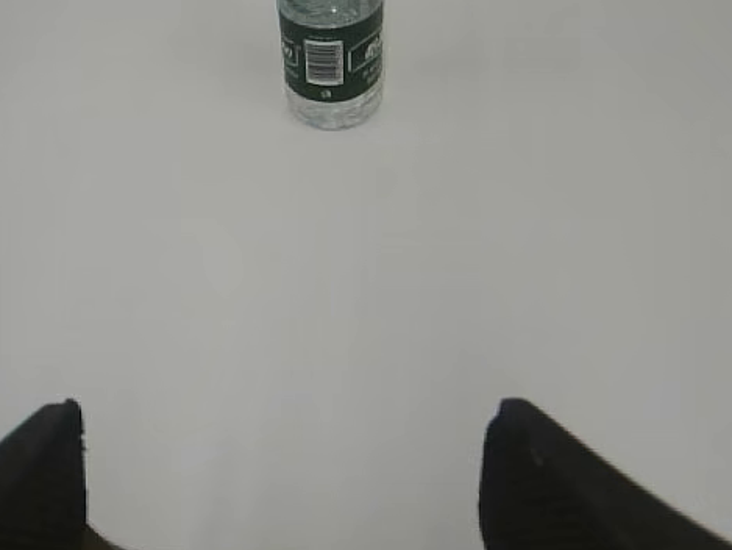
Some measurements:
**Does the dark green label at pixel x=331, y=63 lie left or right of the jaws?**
right

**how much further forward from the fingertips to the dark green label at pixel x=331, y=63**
34.1 centimetres

